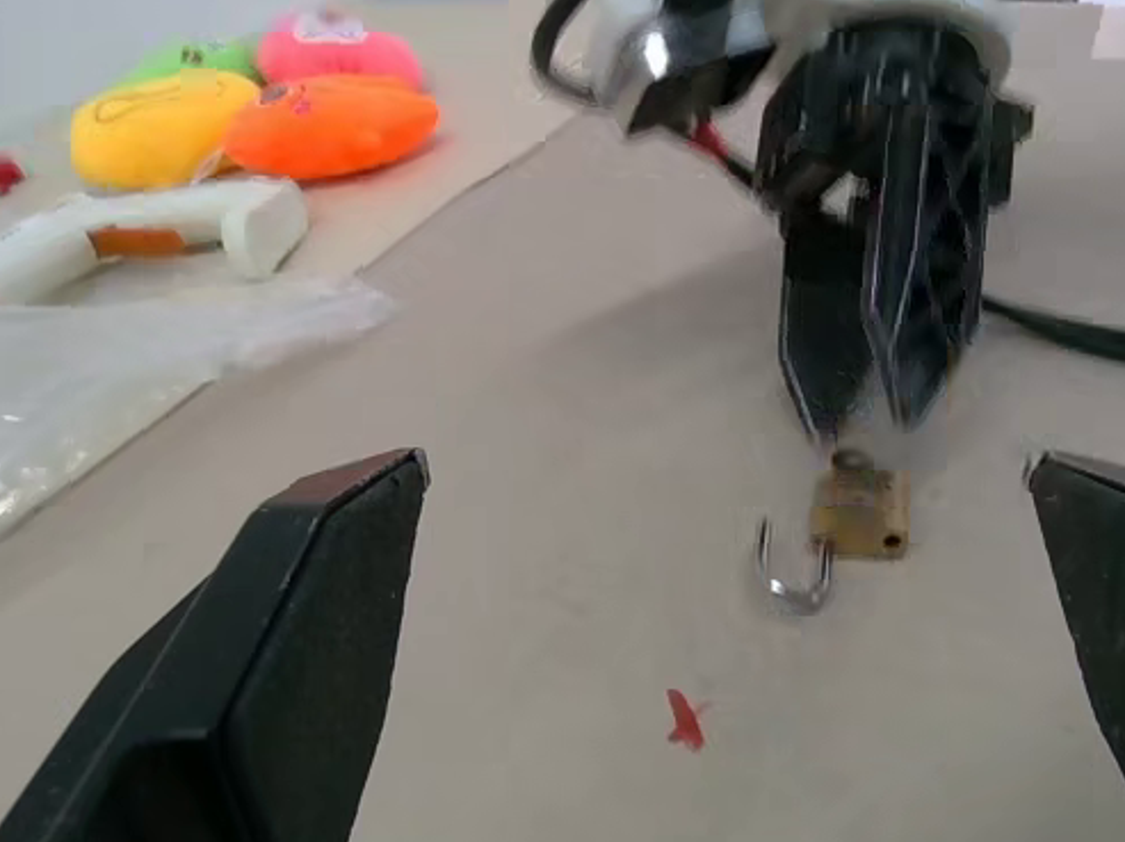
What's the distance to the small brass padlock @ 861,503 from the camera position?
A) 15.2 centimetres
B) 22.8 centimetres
B
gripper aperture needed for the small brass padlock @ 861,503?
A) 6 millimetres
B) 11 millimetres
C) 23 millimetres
C
